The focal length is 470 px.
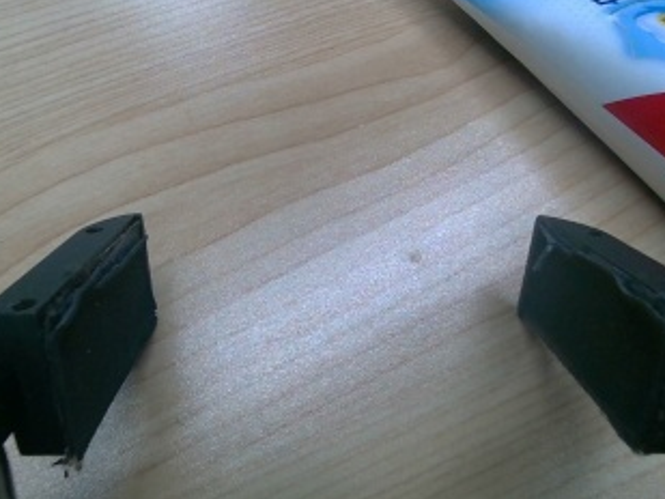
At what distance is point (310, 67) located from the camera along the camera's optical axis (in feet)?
0.44

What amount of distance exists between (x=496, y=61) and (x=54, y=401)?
139 millimetres

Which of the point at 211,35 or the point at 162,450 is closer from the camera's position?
the point at 162,450

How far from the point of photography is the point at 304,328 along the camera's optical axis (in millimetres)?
104

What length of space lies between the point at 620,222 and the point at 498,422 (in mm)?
61

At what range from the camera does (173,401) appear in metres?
0.10

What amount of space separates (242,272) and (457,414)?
0.06m

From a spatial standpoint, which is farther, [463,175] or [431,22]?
[431,22]

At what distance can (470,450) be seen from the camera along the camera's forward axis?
9.6 cm

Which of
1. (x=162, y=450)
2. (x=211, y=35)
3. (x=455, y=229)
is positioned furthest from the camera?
(x=211, y=35)

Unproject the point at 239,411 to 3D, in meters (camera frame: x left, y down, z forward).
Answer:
(0.019, 0.034, 0.096)

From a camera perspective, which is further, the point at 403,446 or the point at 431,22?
the point at 431,22

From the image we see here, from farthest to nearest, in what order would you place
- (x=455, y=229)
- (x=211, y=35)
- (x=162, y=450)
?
(x=211, y=35) → (x=455, y=229) → (x=162, y=450)

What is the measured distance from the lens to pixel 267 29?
0.14 m

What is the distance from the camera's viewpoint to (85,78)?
128mm

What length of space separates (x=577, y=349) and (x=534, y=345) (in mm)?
24

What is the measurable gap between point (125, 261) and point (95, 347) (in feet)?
0.05

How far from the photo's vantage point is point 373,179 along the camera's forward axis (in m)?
0.12

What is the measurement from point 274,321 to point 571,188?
83 millimetres

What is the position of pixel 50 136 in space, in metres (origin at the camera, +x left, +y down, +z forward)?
(0.075, -0.030, 0.120)

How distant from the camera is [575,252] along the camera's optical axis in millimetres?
80

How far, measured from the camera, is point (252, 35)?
0.14m

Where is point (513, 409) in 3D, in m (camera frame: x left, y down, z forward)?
(-0.038, 0.034, 0.100)
